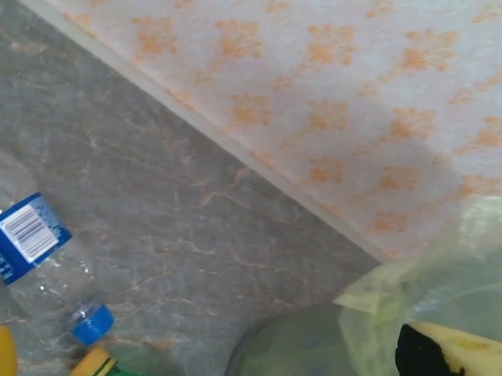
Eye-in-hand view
- In the real world, how long is the blue cap? Use centimeters. Just the number.
= 2.9
- The wallpaper at column 367, row 68 is how far from the blue cap at column 91, row 328? Use centimeters. Just the number.
= 37.1
- How wide must the gripper open to fit around the blue cap? Use centimeters. Just the number.
= 1.9
